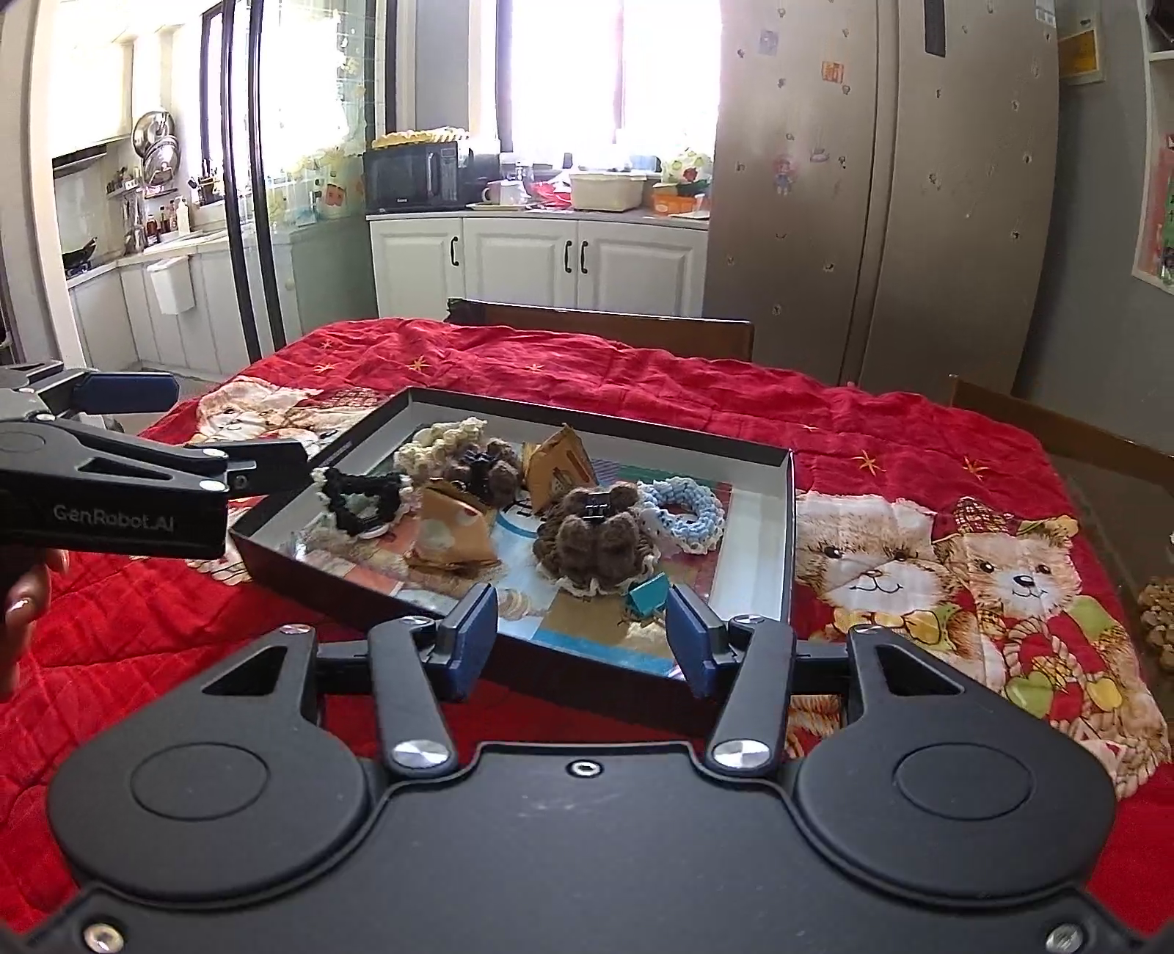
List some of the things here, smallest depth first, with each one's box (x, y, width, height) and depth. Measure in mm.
- red tablecloth: [0, 320, 1174, 611], 235 mm
- brown fluffy hair clip: [533, 483, 124, 112], 289 mm
- brown paper packet: [405, 481, 93, 92], 305 mm
- black shallow box: [232, 388, 563, 349], 317 mm
- blue white scrunchie: [638, 476, 87, 78], 329 mm
- brown paper packet: [523, 425, 74, 88], 357 mm
- brown fluffy hair clip: [442, 439, 79, 70], 358 mm
- cream scrunchie: [394, 418, 93, 66], 376 mm
- wooden chair: [446, 299, 308, 63], 722 mm
- gray refrigerator: [704, 0, 354, 399], 1067 mm
- white plastic container: [569, 172, 77, 40], 1736 mm
- black microwave: [363, 139, 137, 75], 1780 mm
- white plastic container: [147, 256, 48, 59], 2106 mm

